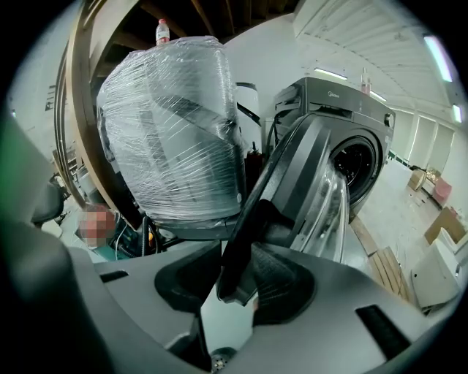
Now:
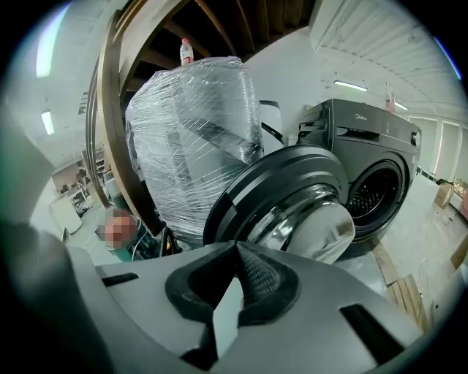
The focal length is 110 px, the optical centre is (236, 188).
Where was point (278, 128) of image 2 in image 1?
[255, 111]
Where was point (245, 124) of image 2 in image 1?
[220, 100]
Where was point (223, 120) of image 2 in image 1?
[197, 96]
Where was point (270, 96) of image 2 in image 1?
[247, 79]
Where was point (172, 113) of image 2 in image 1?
[146, 92]
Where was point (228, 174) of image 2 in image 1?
[204, 150]
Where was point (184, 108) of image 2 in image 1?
[158, 86]
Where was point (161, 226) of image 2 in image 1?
[142, 218]
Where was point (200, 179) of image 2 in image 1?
[175, 158]
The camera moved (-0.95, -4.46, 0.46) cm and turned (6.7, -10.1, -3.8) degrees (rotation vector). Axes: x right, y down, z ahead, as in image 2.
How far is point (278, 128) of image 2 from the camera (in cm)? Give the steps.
In image 1: (255, 111)
Lens distortion: too large to triangulate
Depth ≈ 105.8 cm
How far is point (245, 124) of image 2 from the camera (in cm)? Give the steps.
In image 1: (220, 100)
Lens distortion: too large to triangulate
Depth ≈ 38.5 cm
